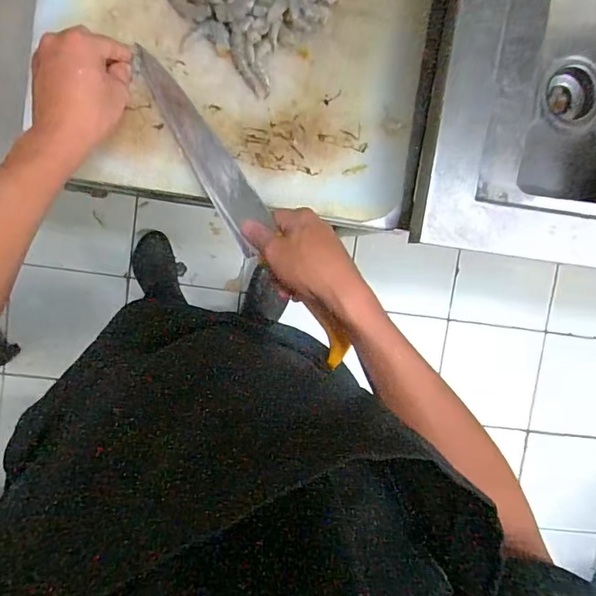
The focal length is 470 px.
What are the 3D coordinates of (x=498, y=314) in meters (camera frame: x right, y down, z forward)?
(0.682, 0.057, 1.588)

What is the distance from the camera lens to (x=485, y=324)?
5.299 ft

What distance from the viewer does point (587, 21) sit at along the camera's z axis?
93.5 centimetres

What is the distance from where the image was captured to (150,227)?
4.245ft

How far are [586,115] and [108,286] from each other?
3.917 feet

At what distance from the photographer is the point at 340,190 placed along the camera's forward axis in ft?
1.67

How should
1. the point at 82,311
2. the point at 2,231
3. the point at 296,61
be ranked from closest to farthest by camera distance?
the point at 2,231
the point at 296,61
the point at 82,311

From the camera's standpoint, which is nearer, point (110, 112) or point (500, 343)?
point (110, 112)

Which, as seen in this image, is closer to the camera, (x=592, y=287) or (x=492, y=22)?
(x=492, y=22)

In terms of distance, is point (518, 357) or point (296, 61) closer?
point (296, 61)

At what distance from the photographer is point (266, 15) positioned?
18.48 inches

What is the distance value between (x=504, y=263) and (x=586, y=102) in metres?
0.77

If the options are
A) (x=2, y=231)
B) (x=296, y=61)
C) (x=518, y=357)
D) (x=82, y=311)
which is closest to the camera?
(x=2, y=231)

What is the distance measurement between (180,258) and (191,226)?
95mm

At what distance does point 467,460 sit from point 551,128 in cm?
73.5

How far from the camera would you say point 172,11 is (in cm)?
48.6

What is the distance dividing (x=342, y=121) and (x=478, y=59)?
0.14m

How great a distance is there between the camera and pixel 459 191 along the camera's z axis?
466 millimetres

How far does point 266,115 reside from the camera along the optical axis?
501mm

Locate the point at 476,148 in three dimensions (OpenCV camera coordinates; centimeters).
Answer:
(17.9, -14.9, 46.8)

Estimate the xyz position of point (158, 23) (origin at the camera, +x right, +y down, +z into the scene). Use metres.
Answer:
(-0.144, -0.284, 0.484)

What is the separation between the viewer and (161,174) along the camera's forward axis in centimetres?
49.4

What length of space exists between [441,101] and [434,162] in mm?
59
